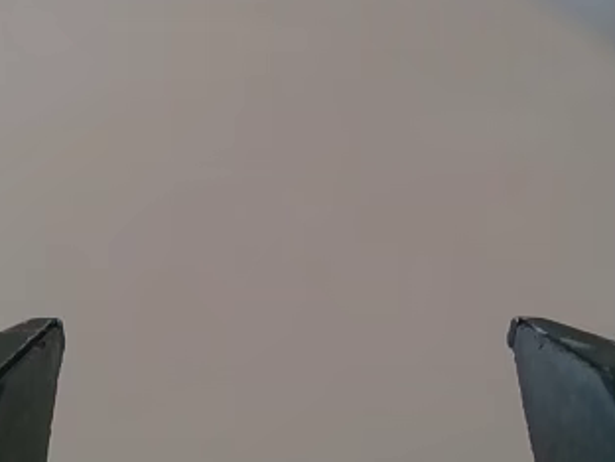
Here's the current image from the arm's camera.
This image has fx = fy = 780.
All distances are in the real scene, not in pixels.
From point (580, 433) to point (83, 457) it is 15.7 cm.
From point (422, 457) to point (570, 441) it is 12.0 cm.
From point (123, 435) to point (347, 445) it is 6.6 cm.
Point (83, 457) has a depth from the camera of 21.5 cm.
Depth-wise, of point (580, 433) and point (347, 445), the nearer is point (580, 433).
